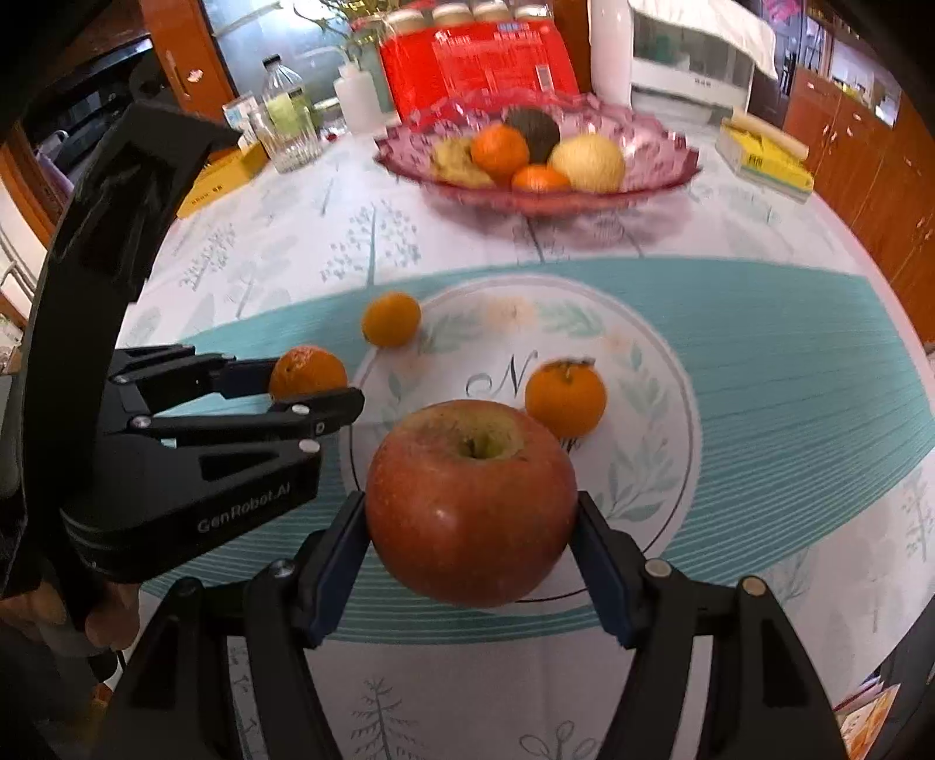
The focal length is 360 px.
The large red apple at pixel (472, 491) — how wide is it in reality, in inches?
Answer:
2.3 inches.
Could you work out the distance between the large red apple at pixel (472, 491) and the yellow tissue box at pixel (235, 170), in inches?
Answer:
25.2 inches.
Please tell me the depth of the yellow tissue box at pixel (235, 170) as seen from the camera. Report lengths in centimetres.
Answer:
39.9 centimetres.
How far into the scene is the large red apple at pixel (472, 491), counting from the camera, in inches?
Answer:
3.3 inches.
